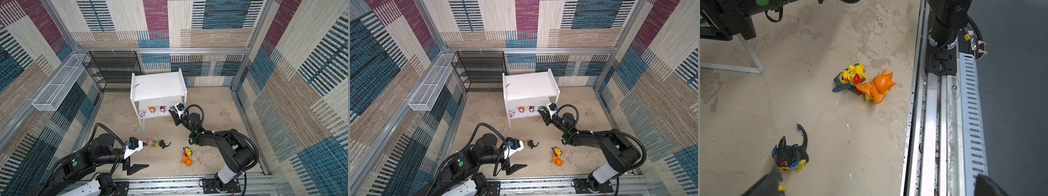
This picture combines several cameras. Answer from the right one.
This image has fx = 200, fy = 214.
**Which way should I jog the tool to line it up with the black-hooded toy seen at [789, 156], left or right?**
left

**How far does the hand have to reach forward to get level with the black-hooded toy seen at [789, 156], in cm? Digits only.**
14.4

